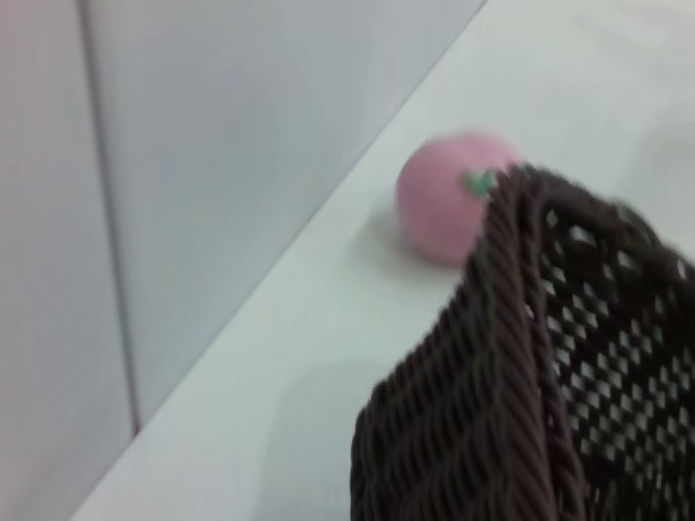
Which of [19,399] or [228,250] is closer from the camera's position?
[19,399]

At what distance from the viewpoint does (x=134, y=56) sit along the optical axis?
1.026ft

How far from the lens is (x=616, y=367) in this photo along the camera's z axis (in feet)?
1.202

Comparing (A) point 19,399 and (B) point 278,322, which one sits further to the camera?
(B) point 278,322

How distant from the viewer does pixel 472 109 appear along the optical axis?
0.594 metres

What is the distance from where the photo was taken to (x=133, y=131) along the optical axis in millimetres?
327

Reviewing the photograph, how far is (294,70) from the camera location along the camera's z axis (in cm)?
42.9

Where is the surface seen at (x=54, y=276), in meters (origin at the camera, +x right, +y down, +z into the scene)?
(-0.095, 0.005, 0.313)

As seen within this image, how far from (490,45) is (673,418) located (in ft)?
1.127

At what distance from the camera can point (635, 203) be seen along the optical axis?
54.4 cm

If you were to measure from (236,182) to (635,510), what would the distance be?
20.9 centimetres

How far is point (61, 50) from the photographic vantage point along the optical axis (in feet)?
0.912

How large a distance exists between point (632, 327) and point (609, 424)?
43 mm

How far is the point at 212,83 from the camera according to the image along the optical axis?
1.199 ft

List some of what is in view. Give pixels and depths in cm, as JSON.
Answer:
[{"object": "peach", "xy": [448, 196], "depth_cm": 47.0}]

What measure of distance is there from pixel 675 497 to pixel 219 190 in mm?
217

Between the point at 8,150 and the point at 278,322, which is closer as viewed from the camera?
the point at 8,150

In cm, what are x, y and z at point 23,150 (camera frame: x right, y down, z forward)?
(-9.3, -3.1, 27.8)
